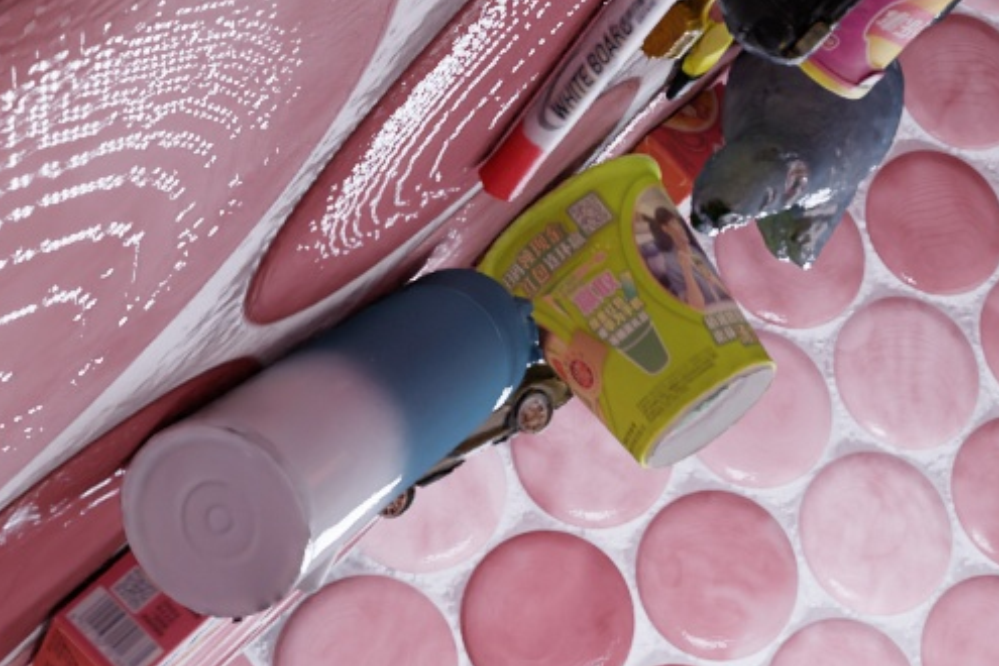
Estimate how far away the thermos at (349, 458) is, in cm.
65.6
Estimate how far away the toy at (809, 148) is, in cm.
102.0
